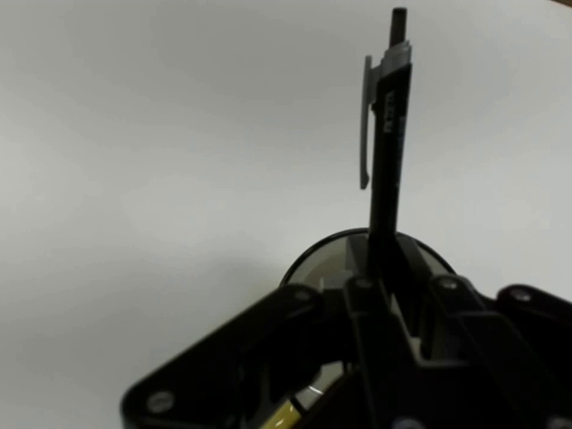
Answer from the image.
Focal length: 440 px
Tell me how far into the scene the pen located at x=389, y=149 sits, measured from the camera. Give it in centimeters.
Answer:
roughly 15.8 centimeters
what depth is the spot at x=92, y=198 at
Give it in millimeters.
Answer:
roughly 286 millimeters
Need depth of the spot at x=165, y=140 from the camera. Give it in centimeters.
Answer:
roughly 30.2 centimeters
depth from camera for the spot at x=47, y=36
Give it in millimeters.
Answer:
roughly 316 millimeters
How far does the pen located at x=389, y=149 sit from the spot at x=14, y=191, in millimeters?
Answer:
roughly 242 millimeters
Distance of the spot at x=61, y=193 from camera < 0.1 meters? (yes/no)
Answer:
no
